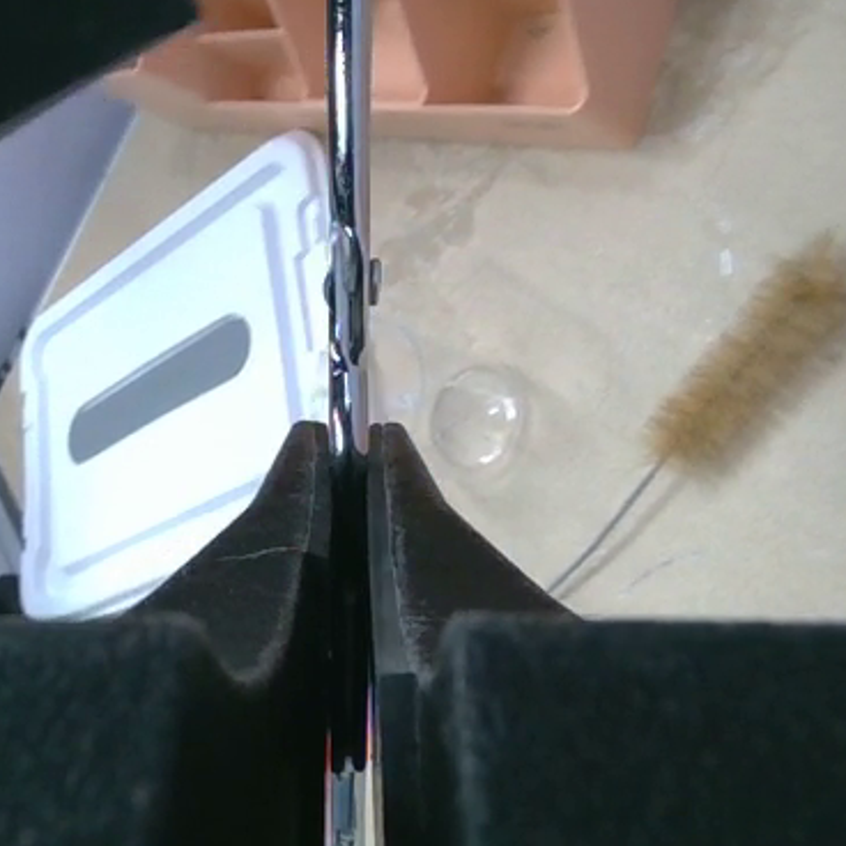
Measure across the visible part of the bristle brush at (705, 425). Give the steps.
Real size ≈ 3.1 cm
Endpoints: (669, 395), (736, 452)
Size in the image = √((736 - 669)² + (452 - 395)²) = 88 px
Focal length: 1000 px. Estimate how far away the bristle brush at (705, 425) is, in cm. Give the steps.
Depth = focal length × real size / size in the image = 1000 × 3.1 / 88 = 35.2 cm
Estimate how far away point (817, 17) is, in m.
0.359
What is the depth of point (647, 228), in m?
0.389
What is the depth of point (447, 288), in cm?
45.3
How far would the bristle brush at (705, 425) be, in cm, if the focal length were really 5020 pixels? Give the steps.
Depth = focal length × real size / size in the image = 5020 × 3.1 / 88 = 176.8 cm
